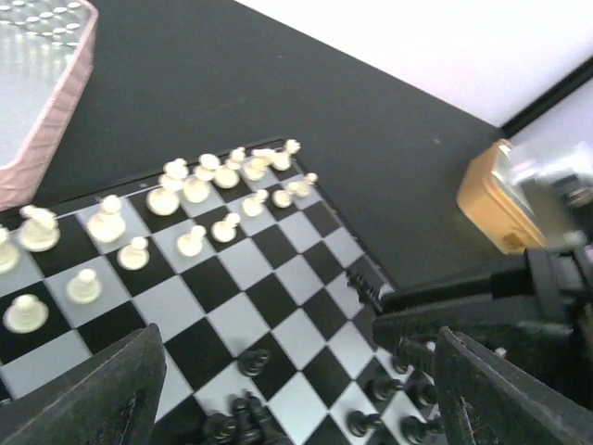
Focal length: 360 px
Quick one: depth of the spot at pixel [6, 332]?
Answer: 17.1 cm.
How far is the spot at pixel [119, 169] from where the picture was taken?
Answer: 26.4 cm.
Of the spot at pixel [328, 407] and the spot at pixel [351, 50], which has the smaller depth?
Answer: The spot at pixel [328, 407].
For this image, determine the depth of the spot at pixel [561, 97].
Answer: 76.7 cm.
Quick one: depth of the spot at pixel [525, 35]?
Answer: 65.0 cm.
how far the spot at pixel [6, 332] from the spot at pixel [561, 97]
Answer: 97.7 cm.
